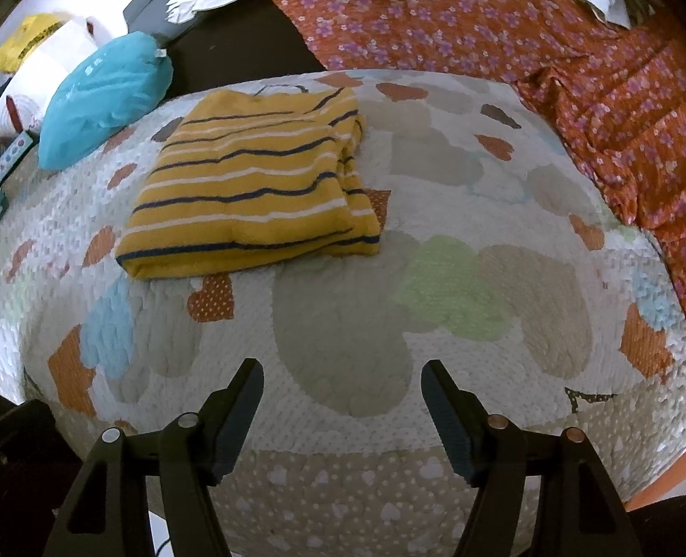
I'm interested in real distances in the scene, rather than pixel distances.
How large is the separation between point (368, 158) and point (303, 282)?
17.2 centimetres

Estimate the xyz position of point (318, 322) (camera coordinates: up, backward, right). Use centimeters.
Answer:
(-2.9, -18.9, -1.6)

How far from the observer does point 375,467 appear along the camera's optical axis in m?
0.14

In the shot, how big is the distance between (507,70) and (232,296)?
0.67 m

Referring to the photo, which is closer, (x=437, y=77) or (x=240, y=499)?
(x=240, y=499)

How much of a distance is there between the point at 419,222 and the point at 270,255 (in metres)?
0.13

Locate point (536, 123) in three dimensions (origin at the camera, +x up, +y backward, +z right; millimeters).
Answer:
(281, -374, 346)

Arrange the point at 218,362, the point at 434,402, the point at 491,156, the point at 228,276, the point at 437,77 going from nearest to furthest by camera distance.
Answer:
1. the point at 434,402
2. the point at 218,362
3. the point at 228,276
4. the point at 491,156
5. the point at 437,77

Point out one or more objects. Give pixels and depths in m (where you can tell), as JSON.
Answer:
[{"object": "shirt", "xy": [253, 180], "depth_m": 0.191}, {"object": "teal bag", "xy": [104, 96]}, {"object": "floral cloth", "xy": [604, 87]}]

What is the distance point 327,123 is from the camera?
0.23m

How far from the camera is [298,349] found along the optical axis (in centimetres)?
17.8

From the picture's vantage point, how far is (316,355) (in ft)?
0.58

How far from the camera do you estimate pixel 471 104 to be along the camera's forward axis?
0.38 m

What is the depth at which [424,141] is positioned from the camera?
317 millimetres

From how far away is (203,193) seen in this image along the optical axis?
190 mm

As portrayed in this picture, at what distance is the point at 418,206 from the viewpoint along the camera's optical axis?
9.99 inches

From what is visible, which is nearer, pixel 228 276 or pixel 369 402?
pixel 369 402

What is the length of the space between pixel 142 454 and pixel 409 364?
0.15 m
